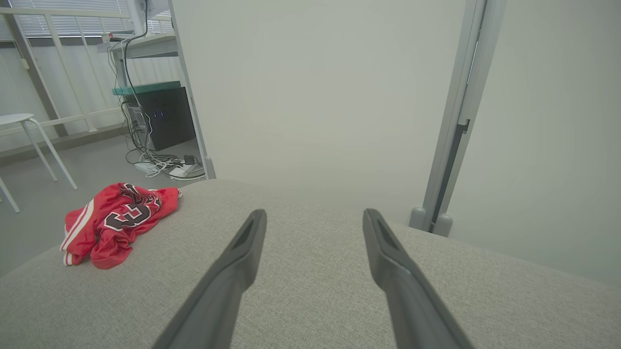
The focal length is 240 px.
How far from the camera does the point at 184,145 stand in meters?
2.248

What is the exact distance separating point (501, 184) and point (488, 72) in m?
0.262

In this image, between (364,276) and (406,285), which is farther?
(364,276)

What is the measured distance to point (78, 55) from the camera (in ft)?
7.019

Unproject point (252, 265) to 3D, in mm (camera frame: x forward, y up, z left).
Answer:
(82, -25, 20)

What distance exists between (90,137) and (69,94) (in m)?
0.424

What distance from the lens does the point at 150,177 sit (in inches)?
62.89

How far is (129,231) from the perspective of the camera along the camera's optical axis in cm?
40.2

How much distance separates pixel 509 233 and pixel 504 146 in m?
0.235

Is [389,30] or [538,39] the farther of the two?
[389,30]

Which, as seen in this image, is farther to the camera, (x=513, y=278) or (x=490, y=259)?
(x=490, y=259)

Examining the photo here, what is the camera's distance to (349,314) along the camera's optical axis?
10.46 inches

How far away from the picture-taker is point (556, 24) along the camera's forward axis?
405 millimetres

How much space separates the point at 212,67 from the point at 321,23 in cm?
48.3

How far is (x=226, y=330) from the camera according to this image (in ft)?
0.215

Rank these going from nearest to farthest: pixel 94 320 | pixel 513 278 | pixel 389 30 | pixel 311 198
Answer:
pixel 94 320 → pixel 513 278 → pixel 389 30 → pixel 311 198

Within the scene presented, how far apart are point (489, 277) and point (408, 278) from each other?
33.6 cm

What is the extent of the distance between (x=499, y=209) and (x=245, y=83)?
0.872 m

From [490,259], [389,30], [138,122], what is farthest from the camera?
[138,122]

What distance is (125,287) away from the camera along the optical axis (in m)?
0.313

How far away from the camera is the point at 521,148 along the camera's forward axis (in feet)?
1.690

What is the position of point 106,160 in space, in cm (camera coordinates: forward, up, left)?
(190.2, 27.8, 163.8)

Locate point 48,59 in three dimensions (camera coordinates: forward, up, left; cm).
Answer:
(199.6, 121.0, 232.3)
